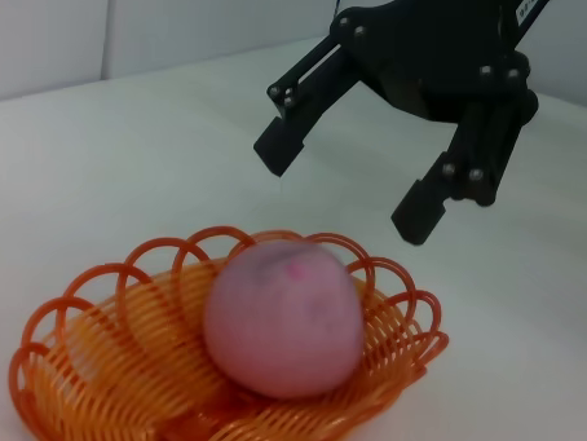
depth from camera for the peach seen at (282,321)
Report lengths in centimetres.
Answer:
28.7
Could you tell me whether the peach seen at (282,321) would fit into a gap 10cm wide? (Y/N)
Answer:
Y
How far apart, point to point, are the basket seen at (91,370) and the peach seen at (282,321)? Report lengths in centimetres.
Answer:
7.1
